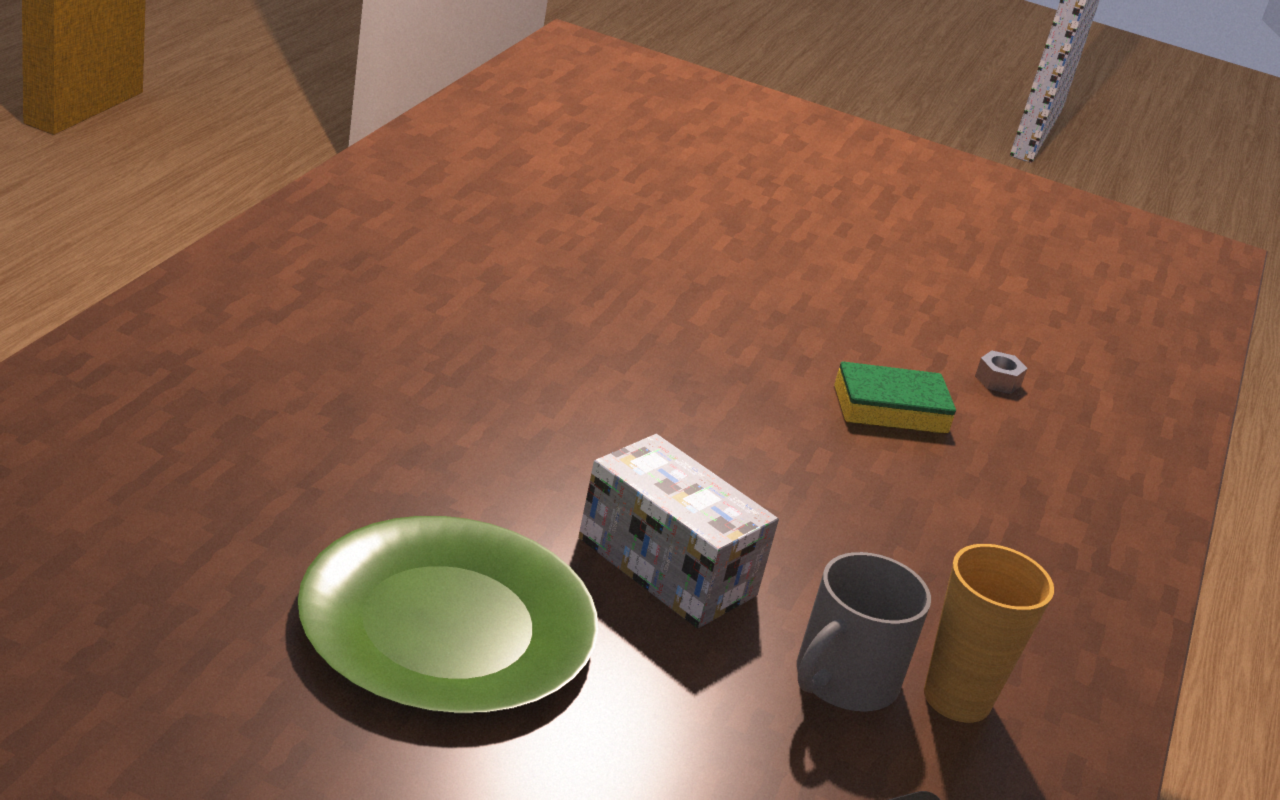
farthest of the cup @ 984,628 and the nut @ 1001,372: the nut
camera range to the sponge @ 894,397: 5 feet
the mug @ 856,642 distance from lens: 4 feet
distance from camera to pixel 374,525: 4 feet
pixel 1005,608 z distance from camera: 4 feet
